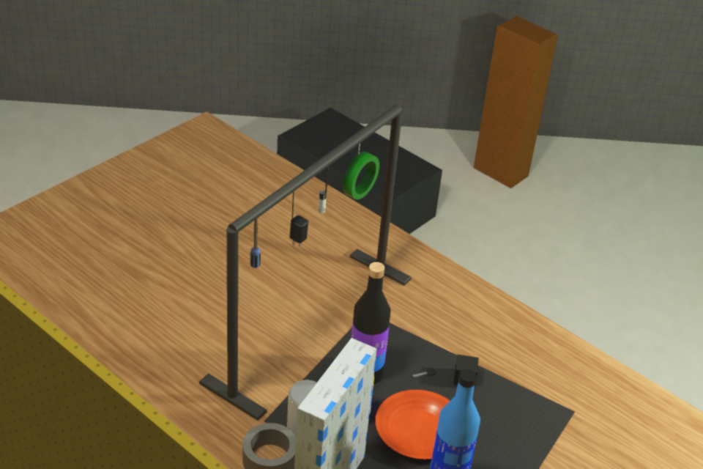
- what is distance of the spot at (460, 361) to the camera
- about 2.34m
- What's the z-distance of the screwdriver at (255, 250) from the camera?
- about 2.09m
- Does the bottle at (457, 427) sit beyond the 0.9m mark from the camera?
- yep
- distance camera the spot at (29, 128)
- about 4.62m
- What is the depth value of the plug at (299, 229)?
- about 2.16m
